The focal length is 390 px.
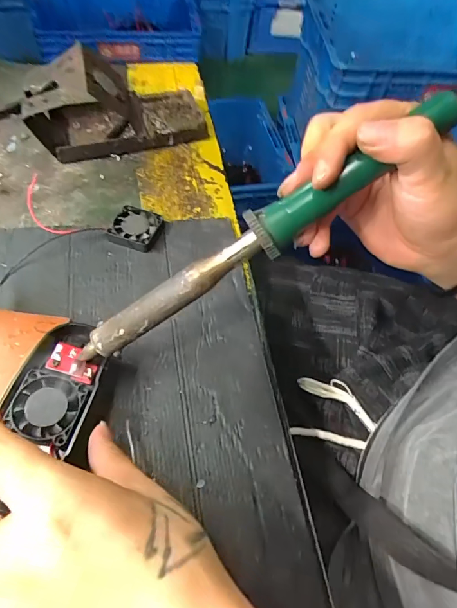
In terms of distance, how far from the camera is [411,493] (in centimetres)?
30.3

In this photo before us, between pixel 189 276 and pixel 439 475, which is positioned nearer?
pixel 189 276

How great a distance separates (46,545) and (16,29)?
162.3cm

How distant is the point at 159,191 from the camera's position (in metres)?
0.40

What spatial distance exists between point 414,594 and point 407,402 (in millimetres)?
141

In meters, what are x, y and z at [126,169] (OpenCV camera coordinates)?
(-0.107, -0.140, 0.409)

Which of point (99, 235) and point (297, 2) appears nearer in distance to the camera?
point (99, 235)

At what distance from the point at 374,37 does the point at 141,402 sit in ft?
3.66

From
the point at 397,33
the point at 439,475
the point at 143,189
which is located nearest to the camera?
the point at 439,475

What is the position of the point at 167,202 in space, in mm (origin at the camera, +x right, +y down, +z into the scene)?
(-61, -101, 389)

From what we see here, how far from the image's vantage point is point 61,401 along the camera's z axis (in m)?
0.24

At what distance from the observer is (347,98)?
0.86 metres

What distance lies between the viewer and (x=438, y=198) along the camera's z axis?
0.21 metres

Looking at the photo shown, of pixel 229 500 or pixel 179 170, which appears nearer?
pixel 229 500

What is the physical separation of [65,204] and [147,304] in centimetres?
20.1

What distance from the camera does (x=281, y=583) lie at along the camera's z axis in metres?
0.23

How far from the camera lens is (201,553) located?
16.4 centimetres

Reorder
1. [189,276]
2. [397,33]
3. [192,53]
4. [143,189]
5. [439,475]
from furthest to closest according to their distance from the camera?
[192,53] → [397,33] → [143,189] → [439,475] → [189,276]

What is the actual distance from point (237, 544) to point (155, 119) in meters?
0.40

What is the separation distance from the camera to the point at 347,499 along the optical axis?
1.041 feet

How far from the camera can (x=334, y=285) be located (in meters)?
0.41

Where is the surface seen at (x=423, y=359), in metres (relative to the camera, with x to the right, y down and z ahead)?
(0.182, 0.052, 0.366)

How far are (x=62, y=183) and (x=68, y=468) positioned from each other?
309 millimetres
